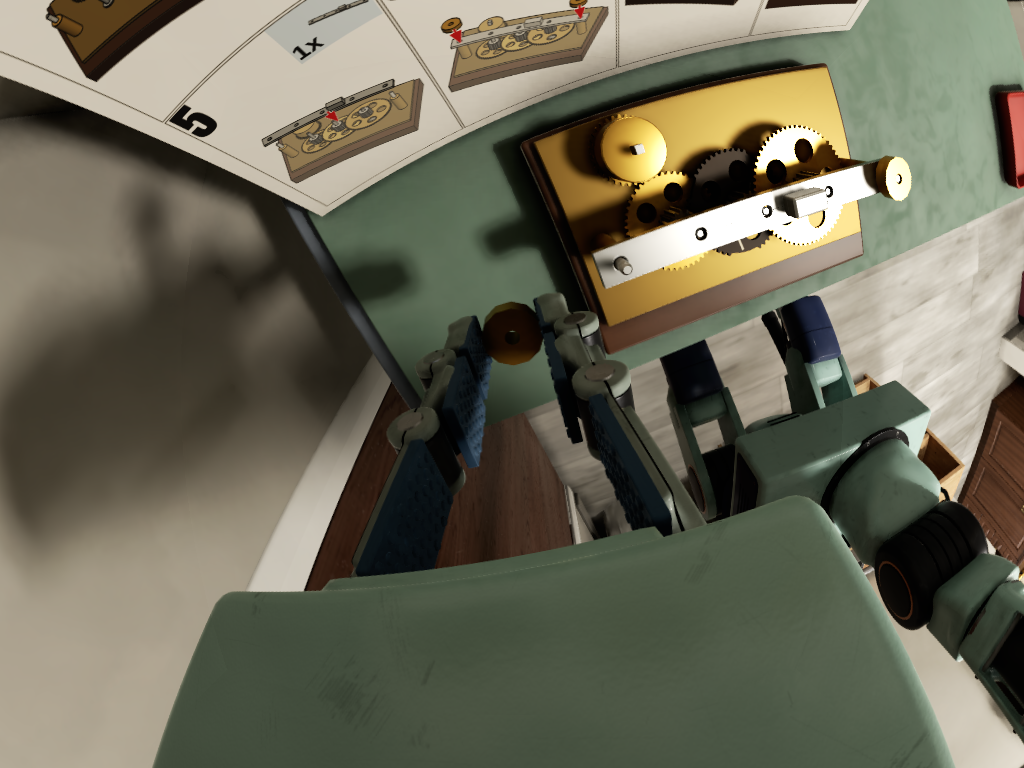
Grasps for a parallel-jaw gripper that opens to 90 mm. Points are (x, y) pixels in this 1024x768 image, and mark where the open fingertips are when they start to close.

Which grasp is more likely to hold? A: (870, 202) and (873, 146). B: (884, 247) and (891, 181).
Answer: A

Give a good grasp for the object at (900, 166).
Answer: [[864, 207], [865, 137]]

